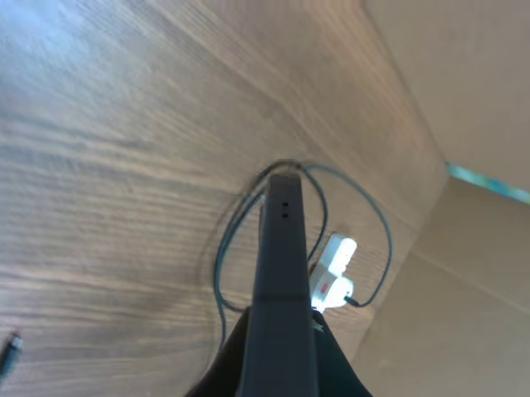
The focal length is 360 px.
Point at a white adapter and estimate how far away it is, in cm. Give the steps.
Location: (330, 286)
Edges: (329, 306), (335, 234)
Apparent size = √((335 − 329)² + (306 − 234)²) = 72 px
True size ≈ 11.2 cm
Distance from the camera = focal length × true size ÷ apparent size = 360 × 11.2 ÷ 72 = 56.0 cm
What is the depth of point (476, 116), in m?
0.54
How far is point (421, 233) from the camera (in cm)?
89.9
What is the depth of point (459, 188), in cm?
87.7
